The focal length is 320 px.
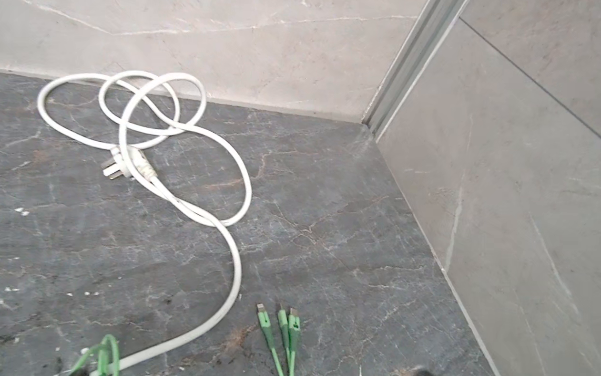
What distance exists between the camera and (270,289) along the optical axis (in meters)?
0.319

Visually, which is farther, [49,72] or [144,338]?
[49,72]

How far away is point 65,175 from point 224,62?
271 mm

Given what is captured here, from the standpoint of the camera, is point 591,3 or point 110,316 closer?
point 110,316

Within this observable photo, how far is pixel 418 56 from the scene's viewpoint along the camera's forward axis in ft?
1.751

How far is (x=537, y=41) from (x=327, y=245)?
31.8cm

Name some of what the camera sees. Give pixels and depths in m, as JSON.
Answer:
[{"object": "plug", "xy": [116, 165], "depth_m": 0.321}]

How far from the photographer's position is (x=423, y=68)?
54.6 centimetres

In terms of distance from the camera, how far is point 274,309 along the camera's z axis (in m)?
0.306

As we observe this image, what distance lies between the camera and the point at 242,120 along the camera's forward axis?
18.76 inches

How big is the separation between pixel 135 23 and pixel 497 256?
1.778 feet

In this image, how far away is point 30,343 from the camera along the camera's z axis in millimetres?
214

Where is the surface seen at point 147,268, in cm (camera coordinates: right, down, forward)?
(-14.7, 7.2, 28.5)

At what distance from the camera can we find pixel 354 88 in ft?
1.882

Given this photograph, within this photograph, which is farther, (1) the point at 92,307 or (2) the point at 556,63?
(2) the point at 556,63

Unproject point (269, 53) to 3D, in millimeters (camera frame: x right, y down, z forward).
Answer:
(-52, -190, 491)

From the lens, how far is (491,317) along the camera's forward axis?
42.6cm

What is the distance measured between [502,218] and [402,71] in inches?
10.25
